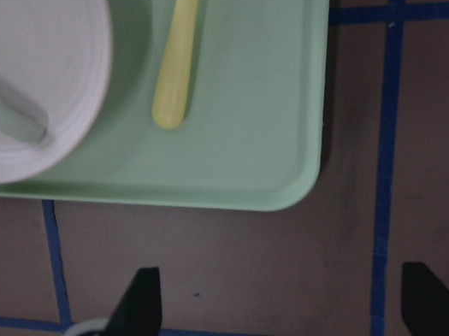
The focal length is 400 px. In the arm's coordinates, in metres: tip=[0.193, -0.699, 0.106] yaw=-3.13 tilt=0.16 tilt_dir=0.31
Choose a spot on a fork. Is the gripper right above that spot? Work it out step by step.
Fork: at (187, 28)
Spot straight below the gripper: (292, 199)
Gap right in the image ≈ -0.063 m
Gap up in the image ≈ 0.109 m
Image right, in the arm's axes = (cos(yaw), sin(yaw)) = (cos(-3.13), sin(-3.13)) = (-1.000, -0.012)
Image up, in the arm's axes = (-sin(yaw), cos(yaw)) = (0.012, -1.000)
Move = gap right × image right + gap up × image up = -0.063 × (-1.000, -0.012) + 0.109 × (0.012, -1.000) = (0.064, -0.108) m
Target = tip + move = (0.193, -0.699) + (0.064, -0.108) = (0.257, -0.807) m
Distance to move = √(0.064² + (-0.108)²) = 0.126 m
Lined up (within 0.02 m)? 0.126 ≥ 0.02, so no
